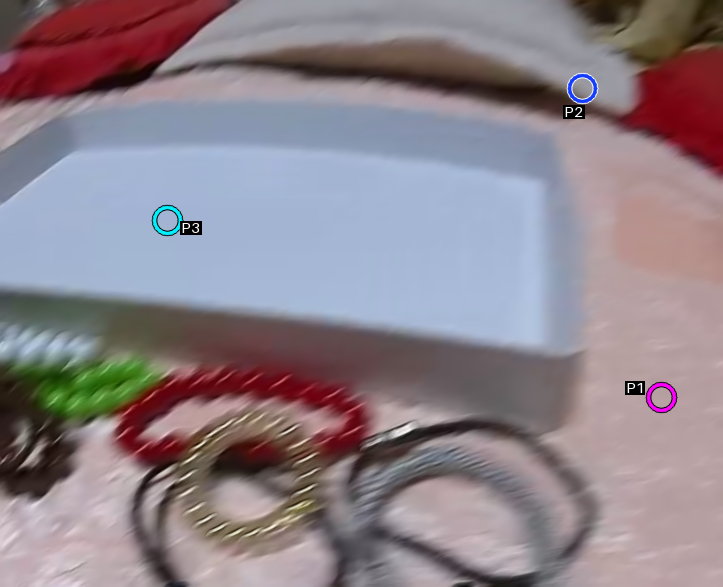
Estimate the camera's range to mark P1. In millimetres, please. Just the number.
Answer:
194
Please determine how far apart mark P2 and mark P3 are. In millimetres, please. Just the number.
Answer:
322
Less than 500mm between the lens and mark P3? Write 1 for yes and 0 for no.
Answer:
1
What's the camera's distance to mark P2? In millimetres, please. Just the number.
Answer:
413
